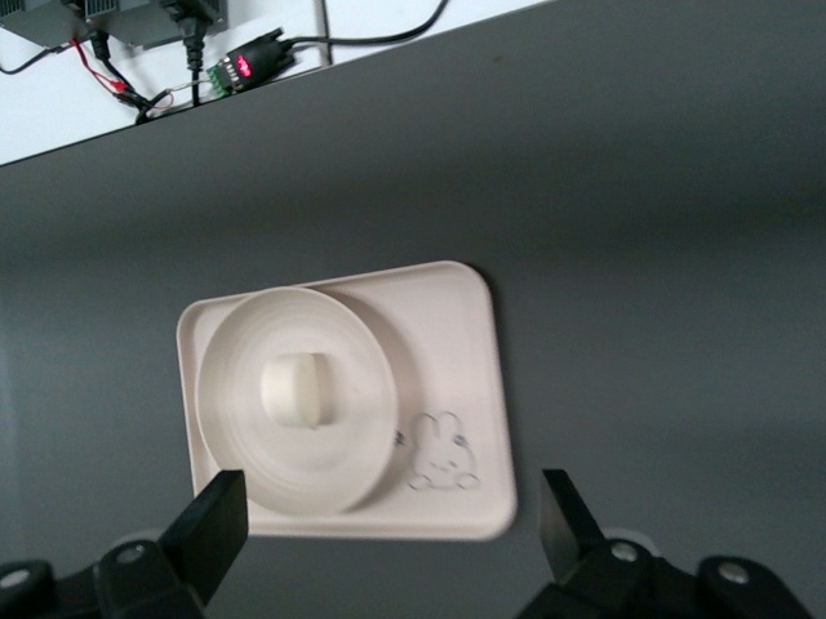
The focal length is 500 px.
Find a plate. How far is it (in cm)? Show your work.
Location: (305, 471)
Endpoints: (223, 321), (375, 484)
Apparent size = √((375 - 223)² + (484 - 321)²) = 223 px
Actual size ≈ 20.4 cm
Distance from the camera = focal length × actual size / apparent size = 500 × 20.4 / 223 = 45.7 cm
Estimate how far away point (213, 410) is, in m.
0.475
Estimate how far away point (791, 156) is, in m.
0.334
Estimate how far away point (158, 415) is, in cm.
49.9
